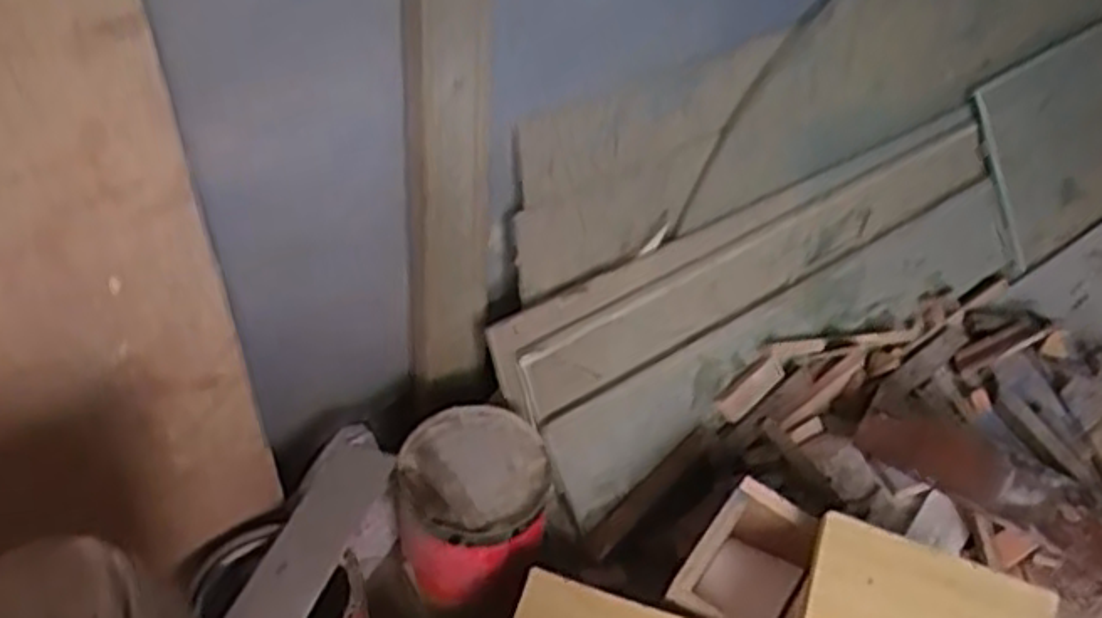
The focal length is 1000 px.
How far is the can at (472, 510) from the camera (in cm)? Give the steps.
Opposite edges: (475, 404), (475, 617)
Physical size ≈ 22.2 cm
Apparent size = 617 - 404 = 213 px
Distance = focal length · physical size / apparent size = 1000 · 22.2 / 213 = 104.2 cm
